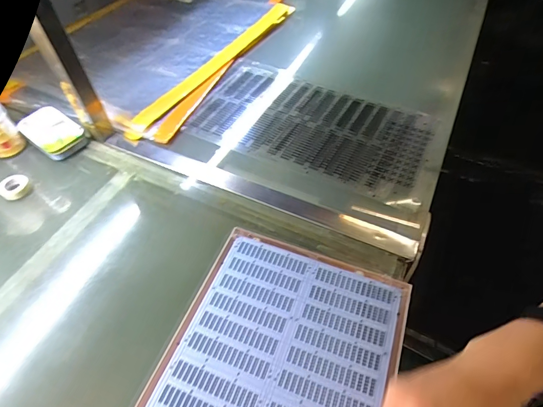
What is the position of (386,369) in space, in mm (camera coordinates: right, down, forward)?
(112, 163, 337)

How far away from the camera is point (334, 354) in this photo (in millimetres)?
347

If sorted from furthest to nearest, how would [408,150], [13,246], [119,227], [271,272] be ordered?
[13,246] > [408,150] > [119,227] > [271,272]

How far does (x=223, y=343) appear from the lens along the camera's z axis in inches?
13.97

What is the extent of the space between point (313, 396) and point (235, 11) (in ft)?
2.53

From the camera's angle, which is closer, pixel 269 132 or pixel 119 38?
pixel 269 132

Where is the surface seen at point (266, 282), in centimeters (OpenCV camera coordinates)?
(-0.6, 9.1, 39.5)

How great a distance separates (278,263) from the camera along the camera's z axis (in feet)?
1.35

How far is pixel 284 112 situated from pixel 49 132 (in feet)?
1.21

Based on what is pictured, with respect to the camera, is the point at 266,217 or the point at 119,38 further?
the point at 119,38

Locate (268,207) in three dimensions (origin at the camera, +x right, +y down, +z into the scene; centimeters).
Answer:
(-0.4, 0.5, 46.5)

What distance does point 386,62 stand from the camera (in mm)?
1179

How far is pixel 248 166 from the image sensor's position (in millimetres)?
509

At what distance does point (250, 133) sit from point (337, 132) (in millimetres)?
139

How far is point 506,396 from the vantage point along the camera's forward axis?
0.25 meters

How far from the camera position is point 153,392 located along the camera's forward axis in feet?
1.08

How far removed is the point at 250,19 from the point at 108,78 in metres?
0.33

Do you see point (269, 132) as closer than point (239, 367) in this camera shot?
No

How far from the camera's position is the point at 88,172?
509 millimetres

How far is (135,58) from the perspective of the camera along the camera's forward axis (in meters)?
0.68

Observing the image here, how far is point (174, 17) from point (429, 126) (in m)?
0.60

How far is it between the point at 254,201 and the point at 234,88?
0.27m

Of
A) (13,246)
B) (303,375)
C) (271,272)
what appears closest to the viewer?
(303,375)
